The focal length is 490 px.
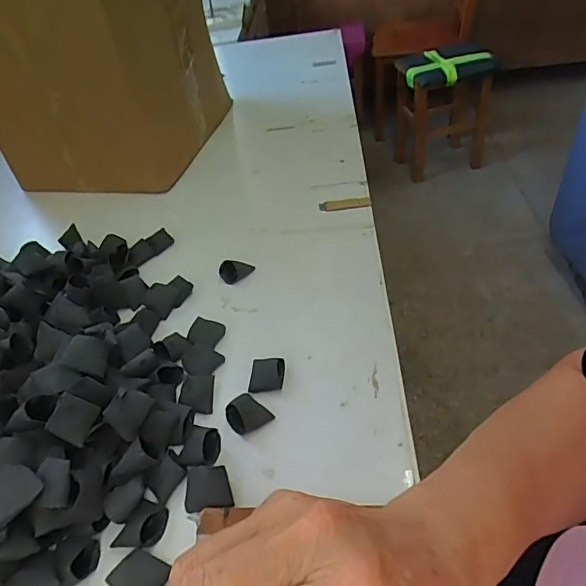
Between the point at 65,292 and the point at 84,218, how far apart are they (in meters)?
0.28

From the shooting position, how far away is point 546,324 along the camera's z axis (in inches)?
57.53

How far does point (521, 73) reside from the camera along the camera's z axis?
6.496 ft

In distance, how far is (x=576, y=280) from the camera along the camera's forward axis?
5.020ft

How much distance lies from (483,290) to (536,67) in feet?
3.58

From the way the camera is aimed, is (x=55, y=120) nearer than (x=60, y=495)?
No

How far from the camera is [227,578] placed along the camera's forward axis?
144mm

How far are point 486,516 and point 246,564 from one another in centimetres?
11.2

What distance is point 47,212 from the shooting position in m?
0.87

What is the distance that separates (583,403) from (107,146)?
29.30 inches

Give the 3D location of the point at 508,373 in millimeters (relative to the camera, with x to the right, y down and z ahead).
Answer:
(609, 226, 1380)

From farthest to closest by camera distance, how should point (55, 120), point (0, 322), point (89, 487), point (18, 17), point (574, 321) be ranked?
1. point (574, 321)
2. point (55, 120)
3. point (18, 17)
4. point (0, 322)
5. point (89, 487)

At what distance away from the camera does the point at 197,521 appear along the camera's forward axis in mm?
402

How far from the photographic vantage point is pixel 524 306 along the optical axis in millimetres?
1514

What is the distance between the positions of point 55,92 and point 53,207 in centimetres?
21.1

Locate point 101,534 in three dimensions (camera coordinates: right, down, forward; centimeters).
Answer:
(-16.2, 20.4, 41.3)

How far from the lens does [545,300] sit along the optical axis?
1516mm

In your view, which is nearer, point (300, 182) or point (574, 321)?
point (300, 182)

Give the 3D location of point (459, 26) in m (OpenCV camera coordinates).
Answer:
(0.556, -0.890, 1.635)

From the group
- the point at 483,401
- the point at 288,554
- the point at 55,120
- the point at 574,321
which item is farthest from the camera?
the point at 574,321

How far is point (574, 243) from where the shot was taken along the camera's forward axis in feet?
5.08

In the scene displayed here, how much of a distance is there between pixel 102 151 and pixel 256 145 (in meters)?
0.26

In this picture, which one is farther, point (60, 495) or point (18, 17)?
point (18, 17)
